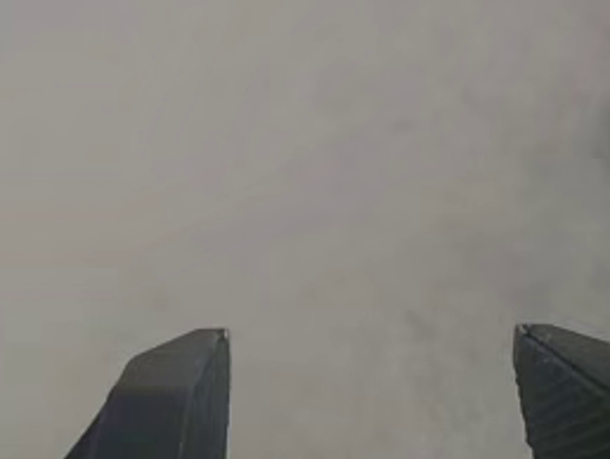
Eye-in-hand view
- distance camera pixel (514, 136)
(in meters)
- 0.225 m, roughly.
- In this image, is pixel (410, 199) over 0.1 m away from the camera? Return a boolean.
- true
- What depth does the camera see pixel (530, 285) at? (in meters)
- It's about 0.194 m away.
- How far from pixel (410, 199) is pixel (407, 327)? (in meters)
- I get 0.035 m.
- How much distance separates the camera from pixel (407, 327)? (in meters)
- Close to 0.189 m.
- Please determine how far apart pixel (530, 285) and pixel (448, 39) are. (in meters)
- I'd say 0.086 m.
